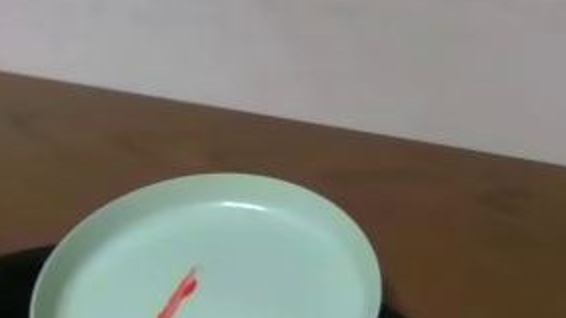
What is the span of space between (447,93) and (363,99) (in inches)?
3.01

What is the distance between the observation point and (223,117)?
24.89 inches

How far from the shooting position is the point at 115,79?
2.225ft

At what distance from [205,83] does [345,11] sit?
15.9 centimetres

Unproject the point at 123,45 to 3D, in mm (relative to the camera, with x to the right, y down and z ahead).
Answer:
(-156, -111, 658)

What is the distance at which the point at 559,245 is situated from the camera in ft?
1.479

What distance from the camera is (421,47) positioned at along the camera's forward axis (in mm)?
560

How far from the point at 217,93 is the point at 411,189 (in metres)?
0.227

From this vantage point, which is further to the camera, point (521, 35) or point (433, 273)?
point (521, 35)

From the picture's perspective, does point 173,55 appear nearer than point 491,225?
No

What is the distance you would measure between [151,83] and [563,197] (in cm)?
40.4

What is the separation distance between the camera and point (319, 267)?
0.369 m

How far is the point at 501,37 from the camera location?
0.533m

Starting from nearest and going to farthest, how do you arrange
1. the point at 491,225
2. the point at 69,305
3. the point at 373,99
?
the point at 69,305
the point at 491,225
the point at 373,99

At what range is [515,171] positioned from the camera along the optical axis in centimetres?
55.1

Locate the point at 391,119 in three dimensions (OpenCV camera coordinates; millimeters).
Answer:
(100, -36, 596)

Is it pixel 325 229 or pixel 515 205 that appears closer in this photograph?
pixel 325 229

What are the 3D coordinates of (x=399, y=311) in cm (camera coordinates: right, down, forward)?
(7.0, 9.1, 38.1)

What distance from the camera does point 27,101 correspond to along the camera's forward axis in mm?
652

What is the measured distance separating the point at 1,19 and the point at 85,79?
0.104m

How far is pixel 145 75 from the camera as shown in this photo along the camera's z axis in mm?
664

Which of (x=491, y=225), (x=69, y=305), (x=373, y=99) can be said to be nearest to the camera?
(x=69, y=305)

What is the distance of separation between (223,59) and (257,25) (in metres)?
0.050
